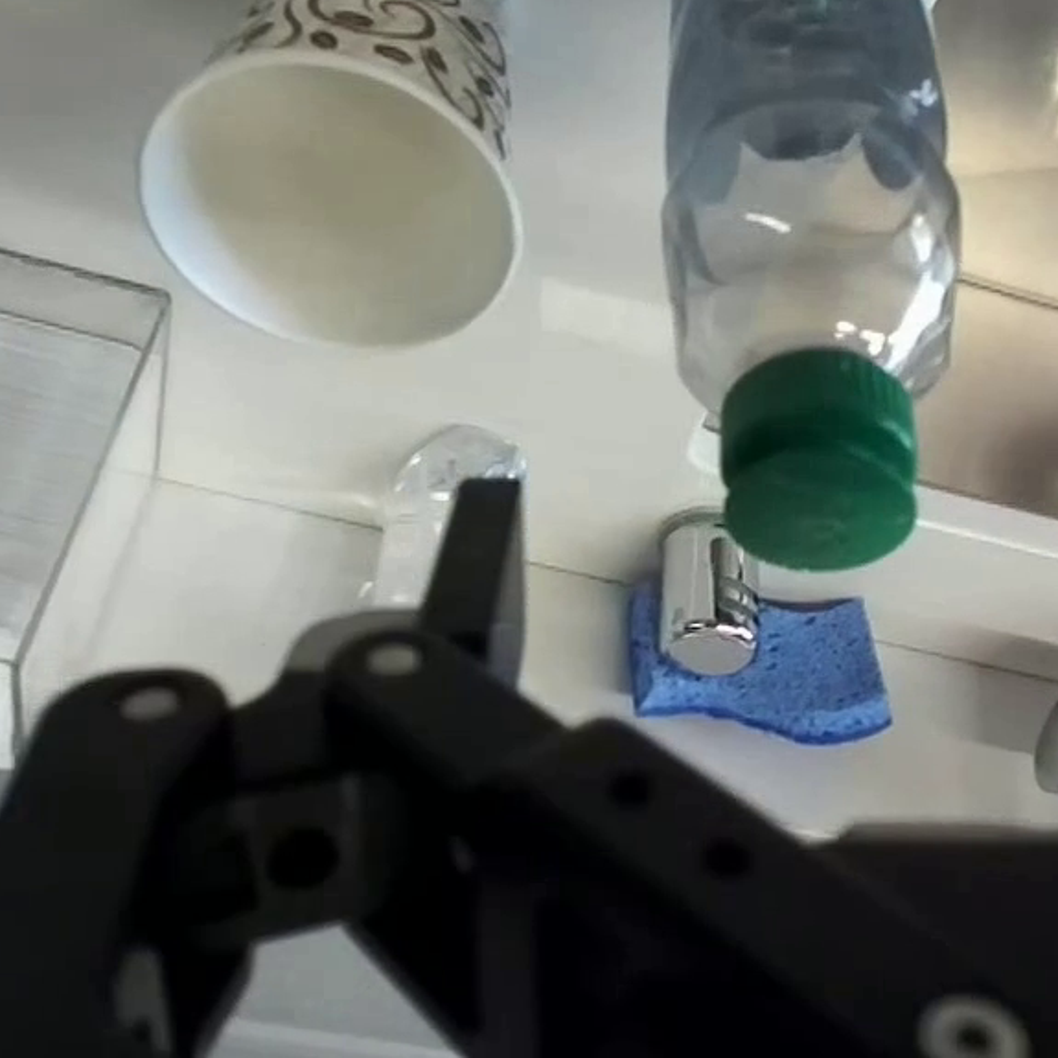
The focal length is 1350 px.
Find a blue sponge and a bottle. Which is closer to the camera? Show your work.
Blue sponge: at (810, 696), depth ≈ 57.7 cm
Bottle: at (810, 218), depth ≈ 21.6 cm
Depths: 21.6 < 57.7
Closer: bottle
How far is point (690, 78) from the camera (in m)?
0.247
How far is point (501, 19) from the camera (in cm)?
34.5
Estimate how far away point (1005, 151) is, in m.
0.645
